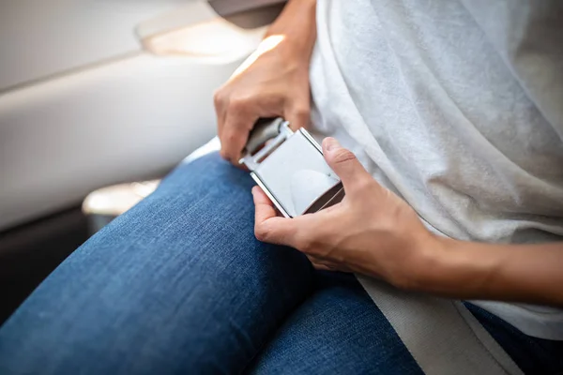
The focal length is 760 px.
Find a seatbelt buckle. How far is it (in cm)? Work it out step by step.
Location: (291, 169)
Opposite edges: (253, 128), (327, 206)
Apparent size = √((327 - 253)² + (206 - 128)²) = 108 px
True size ≈ 7.5 cm
Distance = focal length × true size / apparent size = 760 × 7.5 / 108 = 52.8 cm
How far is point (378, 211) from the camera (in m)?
0.484
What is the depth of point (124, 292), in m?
0.487
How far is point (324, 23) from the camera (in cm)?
55.9
